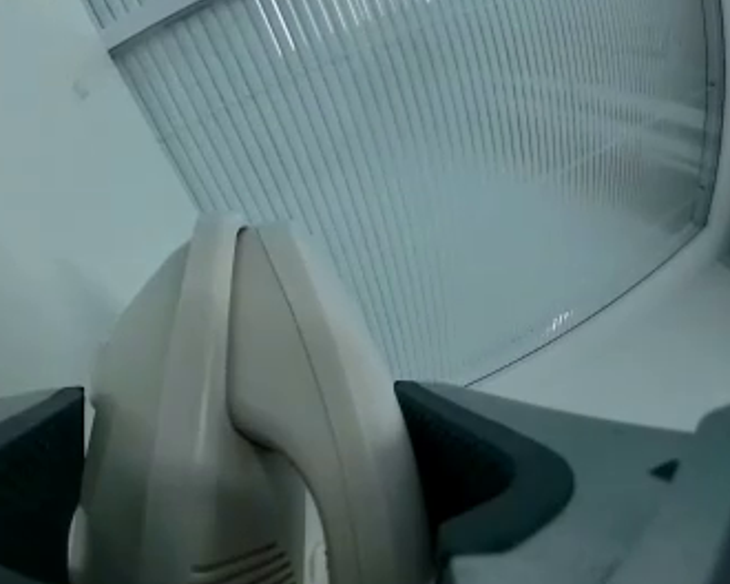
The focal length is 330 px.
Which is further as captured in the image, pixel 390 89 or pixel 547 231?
pixel 547 231

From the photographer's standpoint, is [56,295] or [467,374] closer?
[56,295]

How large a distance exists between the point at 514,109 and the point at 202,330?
741 millimetres

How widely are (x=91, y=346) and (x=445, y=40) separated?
0.661 m

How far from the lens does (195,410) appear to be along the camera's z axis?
6.6 centimetres

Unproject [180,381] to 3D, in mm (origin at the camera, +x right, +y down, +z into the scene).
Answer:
(-40, 22, 67)

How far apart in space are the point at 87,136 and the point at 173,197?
0.624ft

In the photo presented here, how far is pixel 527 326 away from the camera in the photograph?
1035mm

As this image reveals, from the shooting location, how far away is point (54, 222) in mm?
160

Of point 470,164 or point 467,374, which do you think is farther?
point 467,374

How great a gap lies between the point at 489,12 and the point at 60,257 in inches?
28.95

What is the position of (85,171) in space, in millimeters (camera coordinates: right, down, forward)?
(-241, -101, 210)

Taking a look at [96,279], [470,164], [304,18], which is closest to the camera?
[96,279]

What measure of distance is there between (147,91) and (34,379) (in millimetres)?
464

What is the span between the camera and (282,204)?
1.852ft

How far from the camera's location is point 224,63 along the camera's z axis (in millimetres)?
394

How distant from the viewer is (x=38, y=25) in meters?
0.151

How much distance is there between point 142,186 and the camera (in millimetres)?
319

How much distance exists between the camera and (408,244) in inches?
27.82

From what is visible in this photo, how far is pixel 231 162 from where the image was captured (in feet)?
1.604

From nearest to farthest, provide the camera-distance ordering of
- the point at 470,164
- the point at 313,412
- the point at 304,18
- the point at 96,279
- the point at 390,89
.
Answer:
1. the point at 313,412
2. the point at 96,279
3. the point at 304,18
4. the point at 390,89
5. the point at 470,164

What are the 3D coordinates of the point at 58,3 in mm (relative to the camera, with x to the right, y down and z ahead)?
(-332, -332, 182)

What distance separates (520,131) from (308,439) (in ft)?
2.496
